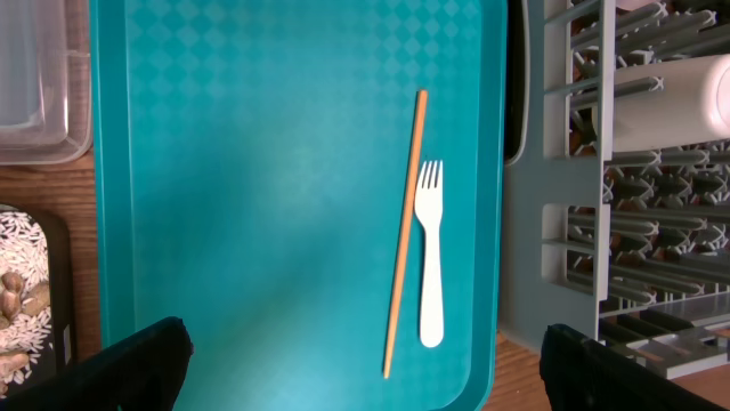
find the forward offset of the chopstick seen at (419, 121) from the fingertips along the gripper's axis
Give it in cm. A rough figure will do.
23
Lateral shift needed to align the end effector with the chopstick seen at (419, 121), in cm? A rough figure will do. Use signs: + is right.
4
